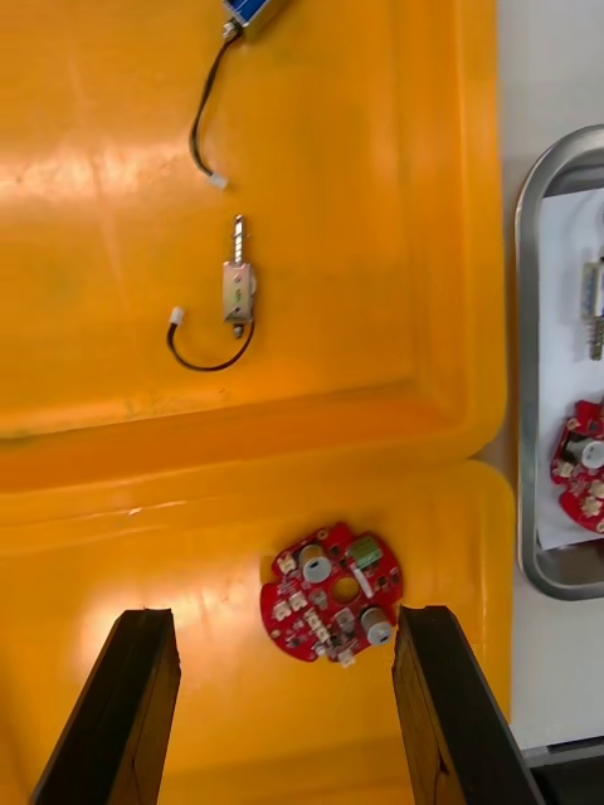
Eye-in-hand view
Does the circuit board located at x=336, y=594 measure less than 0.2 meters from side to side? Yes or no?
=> yes
